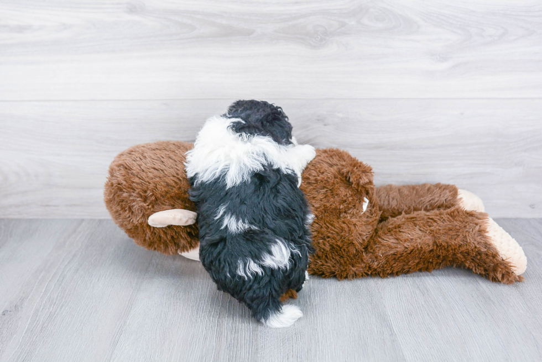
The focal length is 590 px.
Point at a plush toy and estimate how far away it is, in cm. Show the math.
Position in the image: (337, 221)
Endpoints: (108, 188), (522, 251)
Size in the image = √((522 − 108)² + (251 − 188)²) = 419 px
Real size ≈ 53.7 cm
Depth = focal length × real size ÷ size in the image = 590 × 53.7 ÷ 419 = 75.6 cm
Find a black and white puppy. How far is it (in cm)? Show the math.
Position in the image: (252, 206)
Endpoints: (239, 100), (269, 326)
Size in the image = √((269 − 239)² + (326 − 100)²) = 228 px
Real size ≈ 26.6 cm
Depth = focal length × real size ÷ size in the image = 590 × 26.6 ÷ 228 = 68.8 cm
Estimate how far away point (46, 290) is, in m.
0.760
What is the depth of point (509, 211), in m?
0.916
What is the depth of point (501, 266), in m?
0.745
